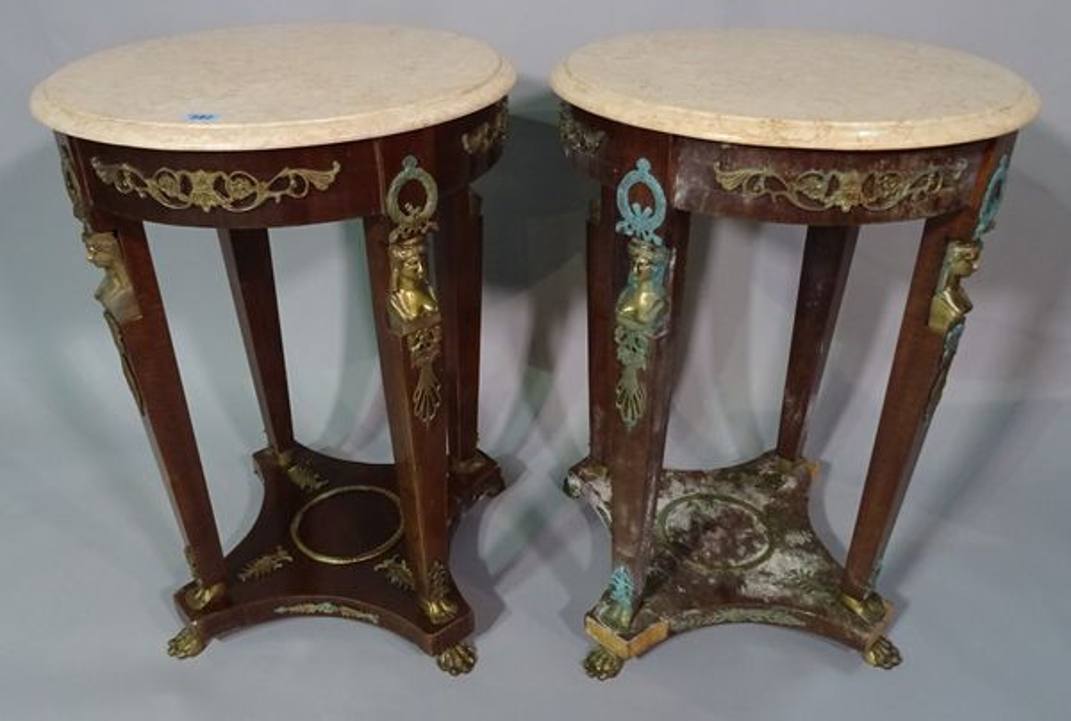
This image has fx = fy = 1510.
How far into the scene is the cream marble tabletop at x=270, y=88, counting from the camera? No need to be exact. Write numbers in words.
one hundred seventy-five centimetres
Work out whether the point at x=697, y=534 or the wooden table leg at x=636, y=384 is the more distant one.
the point at x=697, y=534
Compare the depth of the point at x=368, y=614 and the point at x=920, y=127. Which is farther?
the point at x=368, y=614
In this picture, how far from the camera is the point at x=768, y=504? No need to be exact. Write numbers in words.
two hundred thirty-four centimetres
